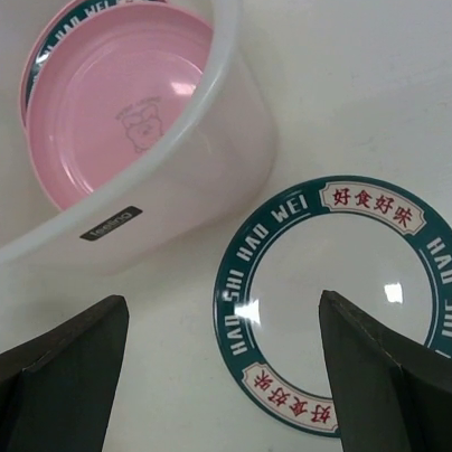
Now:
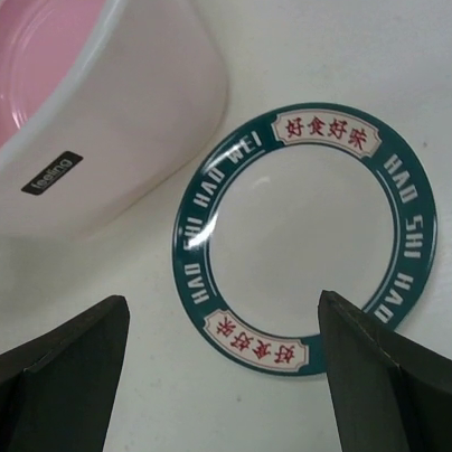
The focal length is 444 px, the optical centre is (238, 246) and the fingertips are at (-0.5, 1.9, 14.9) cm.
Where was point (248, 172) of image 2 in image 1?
[292, 233]
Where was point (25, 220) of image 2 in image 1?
[71, 259]
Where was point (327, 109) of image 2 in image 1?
[375, 184]
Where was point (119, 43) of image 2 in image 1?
[204, 123]
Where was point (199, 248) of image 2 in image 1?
[240, 301]
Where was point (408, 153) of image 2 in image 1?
out of view
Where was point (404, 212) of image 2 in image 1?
[444, 292]
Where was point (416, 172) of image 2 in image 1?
out of view
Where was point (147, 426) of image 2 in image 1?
out of view
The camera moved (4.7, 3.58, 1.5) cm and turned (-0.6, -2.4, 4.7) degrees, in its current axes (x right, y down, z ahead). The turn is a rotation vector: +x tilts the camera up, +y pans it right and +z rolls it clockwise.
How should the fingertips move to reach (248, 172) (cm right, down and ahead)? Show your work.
Match in image 1: (292, 233)
Lens distortion: small
Corrected for the turn = (292, 233) rotated by (0.6, 2.4, -4.7) degrees = (310, 223)
Disparity in x = 310 − 248 = 62 px
Pixels from centre = 310 − 238 = 72 px
Depth = (focal length × move right − pixels from centre × move ahead) ÷ disparity = (444 × 4.7 − 72 × 1.5) ÷ 62 = (2086.8 − 108) ÷ 62 = 1978.8 ÷ 62 = 31.9 cm
Right of the camera = (x − centre x) × depth ÷ focal length = (248 − 238) × 31.9 ÷ 444 = 0.7 cm
Down from the camera = (y − centre y) × depth ÷ focal length = (172 − 246) × 31.9 ÷ 444 = -5.3 cm
Offset = (right, down, depth) − fingertips = (0.7, -5.3, 31.9) − (-0.5, 1.9, 14.9) = (1.2, -7.2, 17.0) cm
Between the fingers? no
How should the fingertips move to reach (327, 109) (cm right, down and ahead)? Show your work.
Match in image 1: (375, 184)
Lens distortion: small
Corrected for the turn = (375, 184) rotated by (0.6, 2.4, -4.7) degrees = (390, 166)
Disparity in x = 390 − 327 = 63 px
Pixels from centre = 390 − 238 = 152 px
Depth = (focal length × move right − pixels from centre × move ahead) ÷ disparity = (444 × 4.7 − 152 × 1.5) ÷ 63 = (2086.8 − 228) ÷ 63 = 1858.8 ÷ 63 = 29.5 cm
Right of the camera = (x − centre x) × depth ÷ focal length = (327 − 238) × 29.5 ÷ 444 = 5.9 cm
Down from the camera = (y − centre y) × depth ÷ focal length = (109 − 246) × 29.5 ÷ 444 = -9.1 cm
Offset = (right, down, depth) − fingertips = (5.9, -9.1, 29.5) − (-0.5, 1.9, 14.9) = (6.4, -11.0, 14.6) cm
Between the fingers? no
